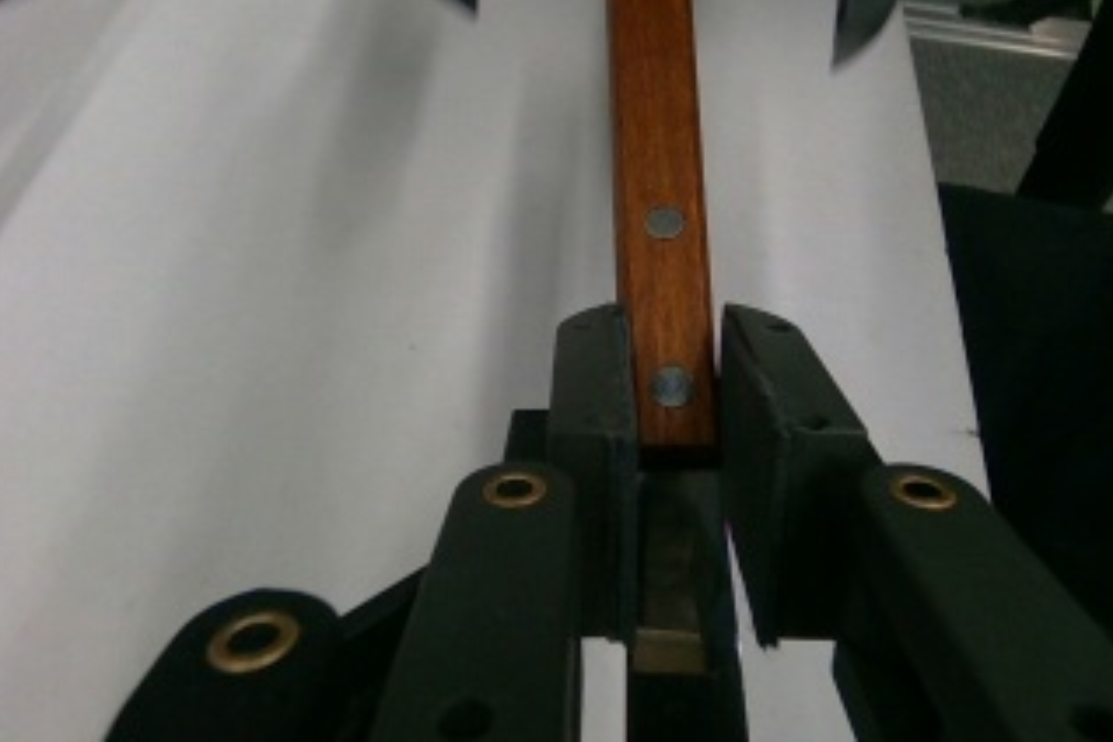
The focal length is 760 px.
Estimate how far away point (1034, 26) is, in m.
1.09
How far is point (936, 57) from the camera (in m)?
1.05
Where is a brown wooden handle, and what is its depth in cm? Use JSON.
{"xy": [663, 299], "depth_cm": 9.4}
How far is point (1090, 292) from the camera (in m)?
0.28
